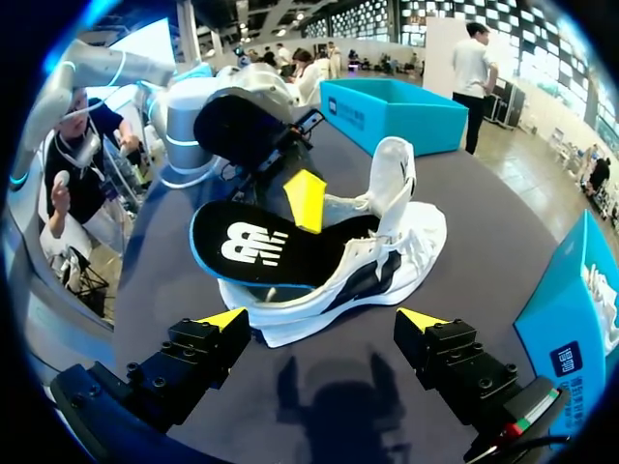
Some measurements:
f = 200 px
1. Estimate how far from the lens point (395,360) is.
Somewhere near 18.9 centimetres.
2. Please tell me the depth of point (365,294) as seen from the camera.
Maybe 19.9 centimetres.
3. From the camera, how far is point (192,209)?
I'd say 37.3 centimetres.
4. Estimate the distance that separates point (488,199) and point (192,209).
Looks like 65.3 centimetres.
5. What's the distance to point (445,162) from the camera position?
Close to 42.4 centimetres.
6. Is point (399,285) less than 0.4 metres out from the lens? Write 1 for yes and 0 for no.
1
